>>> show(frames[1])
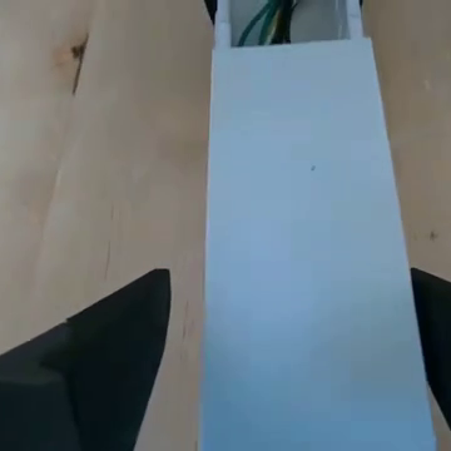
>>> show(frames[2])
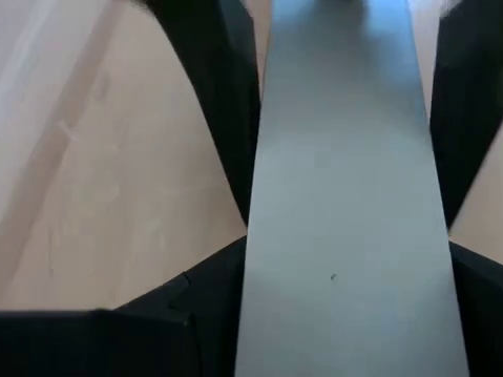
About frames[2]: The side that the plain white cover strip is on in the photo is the right.
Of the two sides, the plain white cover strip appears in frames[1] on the right.
